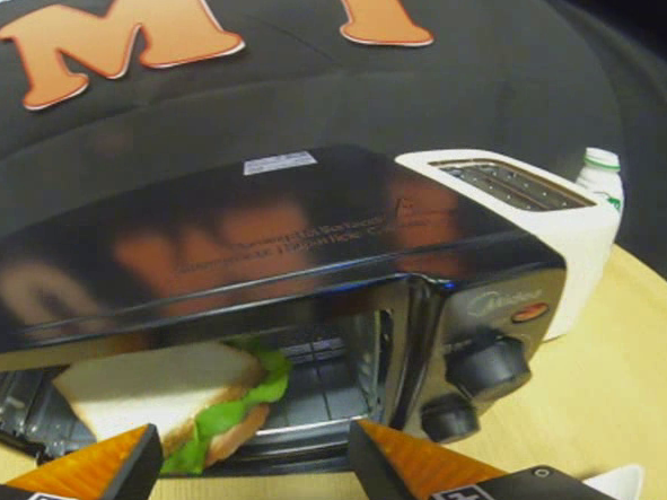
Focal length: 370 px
point column 91, row 344 camera distance: 11.1 centimetres.
point column 357, row 496 camera depth: 19.4 centimetres.
depth reading for point column 505, row 402: 24.7 centimetres.
point column 447, row 246 range from camera: 13.8 centimetres.
point column 172, row 308 camera distance: 12.1 centimetres.
more remote of point column 563, row 253 and point column 503, row 385: Point column 563, row 253.
point column 91, row 344–point column 172, row 308 distance: 3.6 centimetres.
